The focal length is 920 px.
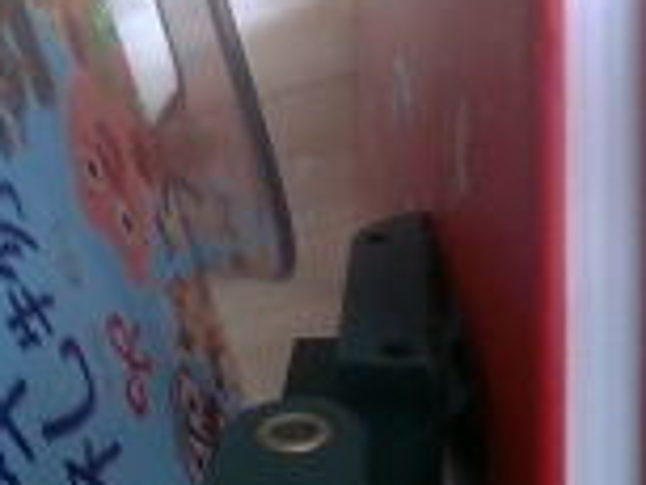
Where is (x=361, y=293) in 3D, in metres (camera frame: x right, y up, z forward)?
(0.004, -0.005, 0.096)

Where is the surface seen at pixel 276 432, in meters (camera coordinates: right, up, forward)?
(-0.004, -0.016, 0.078)

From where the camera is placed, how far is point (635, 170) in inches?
2.63

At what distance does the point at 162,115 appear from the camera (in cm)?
28.5

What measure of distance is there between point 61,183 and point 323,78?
0.406 ft

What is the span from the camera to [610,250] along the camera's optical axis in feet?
0.219

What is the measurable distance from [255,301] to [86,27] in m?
0.099

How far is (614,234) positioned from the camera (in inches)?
2.63

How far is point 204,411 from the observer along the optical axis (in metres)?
0.244

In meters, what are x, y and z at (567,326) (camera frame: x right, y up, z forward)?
(0.018, -0.006, 0.067)

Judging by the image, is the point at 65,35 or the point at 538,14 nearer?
the point at 538,14

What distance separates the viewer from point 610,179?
6.7 cm

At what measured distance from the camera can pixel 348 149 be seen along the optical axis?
11.86 inches

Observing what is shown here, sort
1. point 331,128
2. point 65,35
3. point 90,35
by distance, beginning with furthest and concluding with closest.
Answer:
point 331,128, point 90,35, point 65,35

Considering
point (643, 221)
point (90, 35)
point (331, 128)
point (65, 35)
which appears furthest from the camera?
point (331, 128)

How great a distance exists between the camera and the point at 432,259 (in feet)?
0.361

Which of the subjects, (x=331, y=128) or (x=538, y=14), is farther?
(x=331, y=128)

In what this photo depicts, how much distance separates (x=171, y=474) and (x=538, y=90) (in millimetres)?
160

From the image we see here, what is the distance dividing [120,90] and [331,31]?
7.6 centimetres

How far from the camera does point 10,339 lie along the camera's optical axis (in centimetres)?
15.3

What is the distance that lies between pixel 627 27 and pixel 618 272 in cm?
1.8
